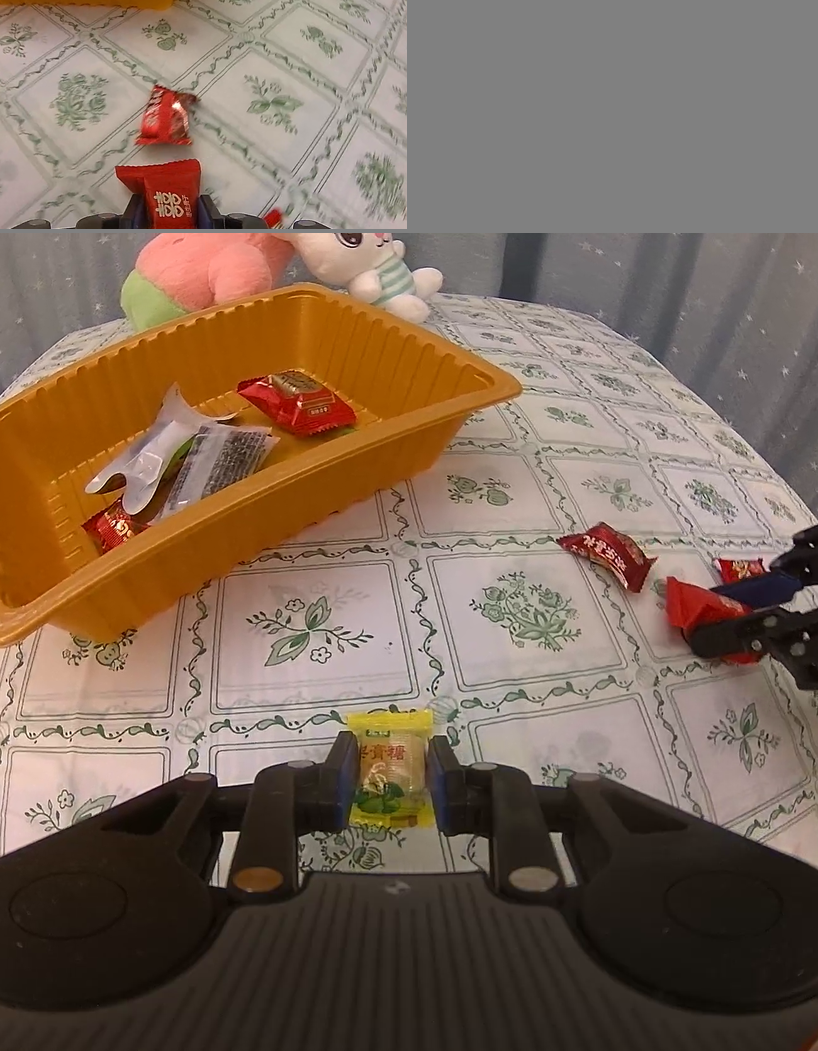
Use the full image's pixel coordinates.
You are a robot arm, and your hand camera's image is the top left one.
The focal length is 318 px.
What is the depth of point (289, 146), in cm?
19.4
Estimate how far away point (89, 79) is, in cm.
22.5
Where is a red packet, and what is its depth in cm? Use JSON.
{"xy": [166, 210], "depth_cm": 12.5}
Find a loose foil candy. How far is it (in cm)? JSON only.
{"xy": [166, 117], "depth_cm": 18.6}
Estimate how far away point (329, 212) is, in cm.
16.9
